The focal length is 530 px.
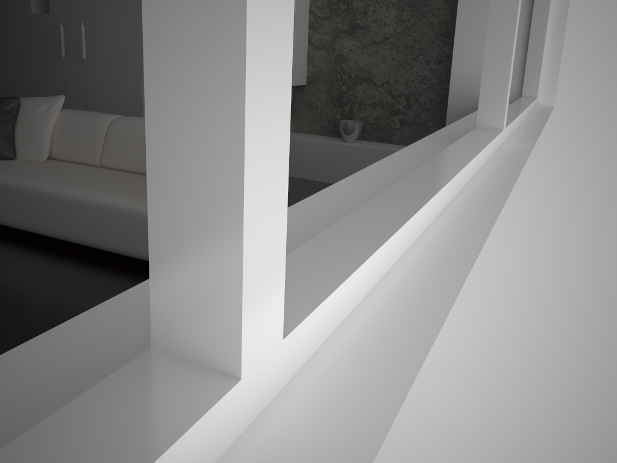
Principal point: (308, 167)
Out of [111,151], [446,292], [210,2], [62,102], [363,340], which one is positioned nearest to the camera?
[210,2]

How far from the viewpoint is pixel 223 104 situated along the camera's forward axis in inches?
17.7

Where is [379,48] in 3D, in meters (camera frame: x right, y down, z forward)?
(0.65, -1.08, 4.81)

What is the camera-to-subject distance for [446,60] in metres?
4.56

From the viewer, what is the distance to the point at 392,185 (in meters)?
1.23

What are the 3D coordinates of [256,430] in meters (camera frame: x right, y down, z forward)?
(-0.05, 0.26, 0.52)

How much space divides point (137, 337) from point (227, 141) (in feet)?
1.15

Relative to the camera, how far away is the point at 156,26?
47 centimetres

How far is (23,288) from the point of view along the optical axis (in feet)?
8.70

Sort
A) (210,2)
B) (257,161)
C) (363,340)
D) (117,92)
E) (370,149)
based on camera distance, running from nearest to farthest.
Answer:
(210,2)
(257,161)
(363,340)
(370,149)
(117,92)

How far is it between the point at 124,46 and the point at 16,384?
5708 millimetres

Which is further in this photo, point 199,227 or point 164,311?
point 164,311

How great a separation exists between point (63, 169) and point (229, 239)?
3410 millimetres

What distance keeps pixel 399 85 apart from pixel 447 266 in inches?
158

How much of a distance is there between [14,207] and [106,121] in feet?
2.70

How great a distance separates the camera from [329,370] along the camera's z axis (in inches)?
24.3

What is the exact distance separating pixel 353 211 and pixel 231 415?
0.57 m

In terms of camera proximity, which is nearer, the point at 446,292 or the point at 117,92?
the point at 446,292

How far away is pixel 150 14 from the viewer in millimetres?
467

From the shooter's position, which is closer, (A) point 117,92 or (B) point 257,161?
(B) point 257,161

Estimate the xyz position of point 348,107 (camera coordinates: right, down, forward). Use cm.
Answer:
(38, -57, 505)

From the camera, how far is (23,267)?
2.88m

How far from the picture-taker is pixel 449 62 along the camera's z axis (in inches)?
179
